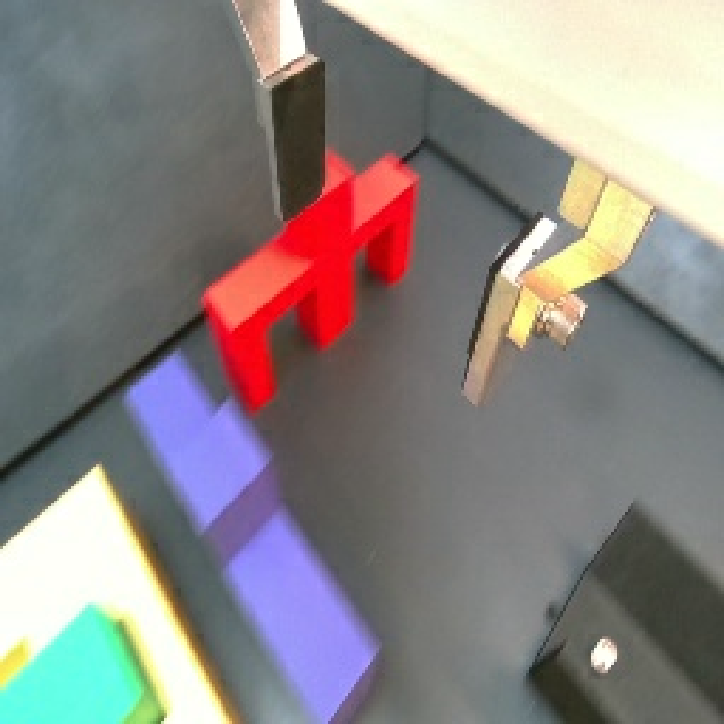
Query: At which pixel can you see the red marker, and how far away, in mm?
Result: No red marker in view, so I can't say.
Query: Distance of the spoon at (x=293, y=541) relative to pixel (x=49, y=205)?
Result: I don't see a spoon.
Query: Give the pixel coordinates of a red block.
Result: (x=312, y=270)
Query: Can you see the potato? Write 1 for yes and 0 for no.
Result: 0
